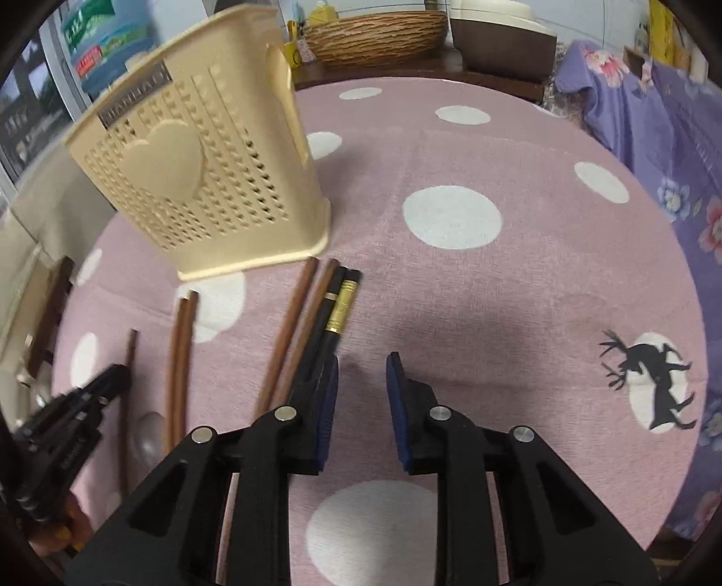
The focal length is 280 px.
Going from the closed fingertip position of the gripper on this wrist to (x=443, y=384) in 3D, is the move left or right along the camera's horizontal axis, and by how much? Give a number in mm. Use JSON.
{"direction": "right", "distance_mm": 38}

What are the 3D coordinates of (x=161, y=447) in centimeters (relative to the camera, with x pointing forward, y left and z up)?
(11.9, 12.6, -9.9)

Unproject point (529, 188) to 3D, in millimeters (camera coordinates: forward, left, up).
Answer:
(187, -138, 85)

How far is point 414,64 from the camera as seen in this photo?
46.3cm

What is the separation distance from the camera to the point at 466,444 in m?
0.06

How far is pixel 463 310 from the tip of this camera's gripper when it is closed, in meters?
0.06

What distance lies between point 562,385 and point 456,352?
62 millimetres

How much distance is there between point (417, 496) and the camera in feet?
0.32

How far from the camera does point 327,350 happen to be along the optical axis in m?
0.14

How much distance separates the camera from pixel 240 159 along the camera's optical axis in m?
0.12

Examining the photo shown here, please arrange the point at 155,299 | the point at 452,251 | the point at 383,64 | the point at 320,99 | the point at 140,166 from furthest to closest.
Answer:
the point at 383,64, the point at 320,99, the point at 155,299, the point at 452,251, the point at 140,166

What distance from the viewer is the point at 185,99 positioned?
0.08m

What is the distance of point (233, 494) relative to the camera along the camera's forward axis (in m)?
0.10

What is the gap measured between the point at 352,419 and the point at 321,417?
44 mm

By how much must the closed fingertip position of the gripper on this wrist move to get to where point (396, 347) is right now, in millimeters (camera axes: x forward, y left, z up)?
(8, -16, 8)

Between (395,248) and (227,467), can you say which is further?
(395,248)

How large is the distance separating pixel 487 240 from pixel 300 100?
0.43m

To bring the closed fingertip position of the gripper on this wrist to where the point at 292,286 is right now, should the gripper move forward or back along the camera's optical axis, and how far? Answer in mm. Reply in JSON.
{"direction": "forward", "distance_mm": 41}

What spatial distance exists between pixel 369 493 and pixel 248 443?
7.0 cm

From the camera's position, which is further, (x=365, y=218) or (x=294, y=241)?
(x=365, y=218)

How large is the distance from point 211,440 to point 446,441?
0.07 meters

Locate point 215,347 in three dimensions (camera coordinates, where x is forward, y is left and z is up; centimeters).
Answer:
(15.5, 9.2, -3.6)

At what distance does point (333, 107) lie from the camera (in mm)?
344

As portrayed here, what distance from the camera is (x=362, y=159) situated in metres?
0.24

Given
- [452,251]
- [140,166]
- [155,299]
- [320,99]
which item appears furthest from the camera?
[320,99]

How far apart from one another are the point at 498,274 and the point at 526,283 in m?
0.02

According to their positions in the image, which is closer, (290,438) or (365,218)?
(290,438)
